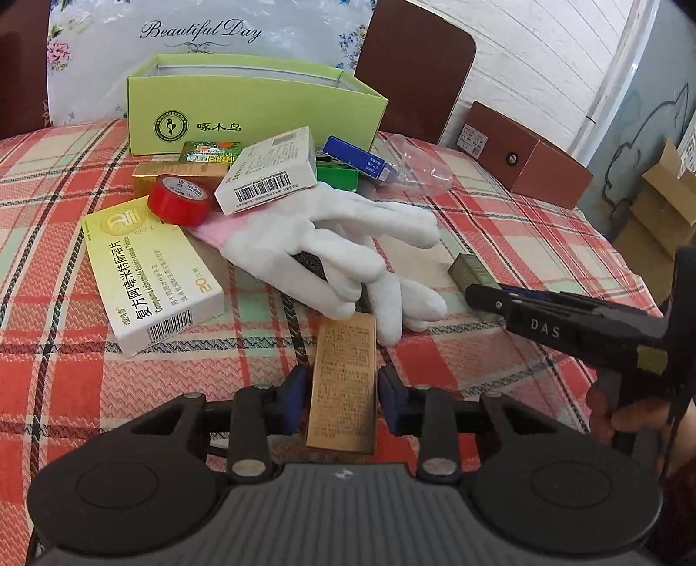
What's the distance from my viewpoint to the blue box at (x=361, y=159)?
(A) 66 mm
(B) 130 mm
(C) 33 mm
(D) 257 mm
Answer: (D)
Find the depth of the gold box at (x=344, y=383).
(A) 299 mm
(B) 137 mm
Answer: (B)
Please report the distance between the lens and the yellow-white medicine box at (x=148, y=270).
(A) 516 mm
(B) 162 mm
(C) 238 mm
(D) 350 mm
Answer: (B)
